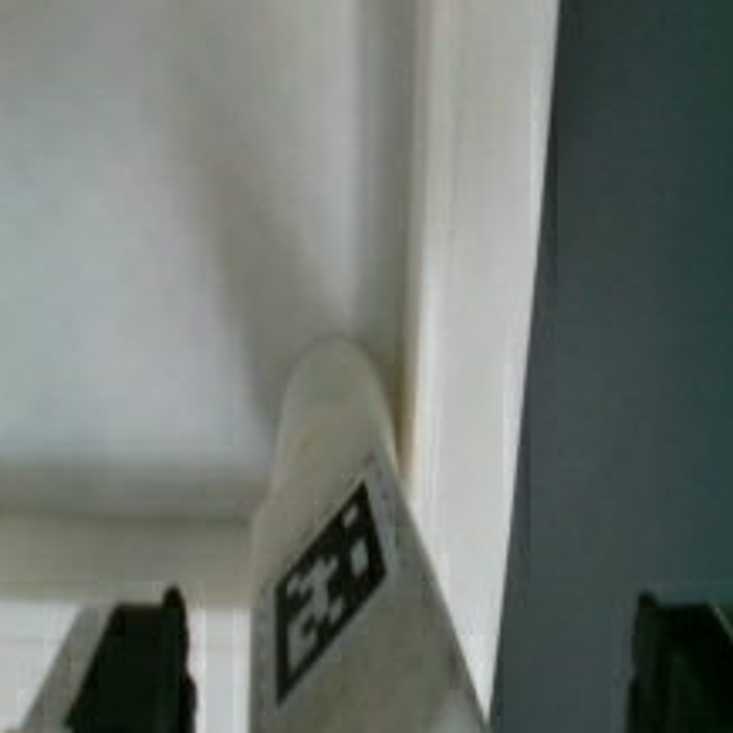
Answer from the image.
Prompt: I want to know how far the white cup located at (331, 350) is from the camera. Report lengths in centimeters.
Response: I can't spot any white cup.

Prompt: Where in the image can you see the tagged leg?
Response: (332, 545)

